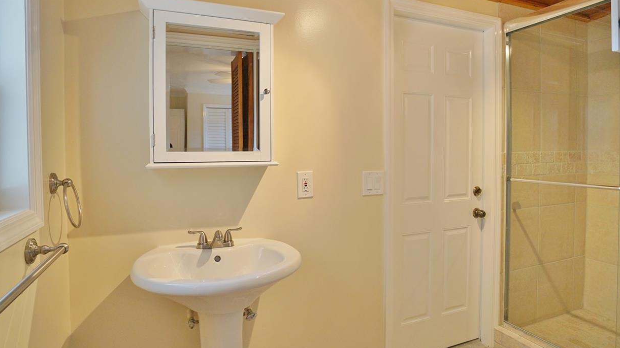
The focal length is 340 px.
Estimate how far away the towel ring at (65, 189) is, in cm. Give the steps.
Edges: (49, 174), (81, 224)
Real size ~ 20.0 cm
Size in the image = sqrt((81 - 49)**2 + (224 - 174)**2) = 59 px
Distance = focal length * real size / size in the image = 340 * 20.0 / 59 = 115.3 cm
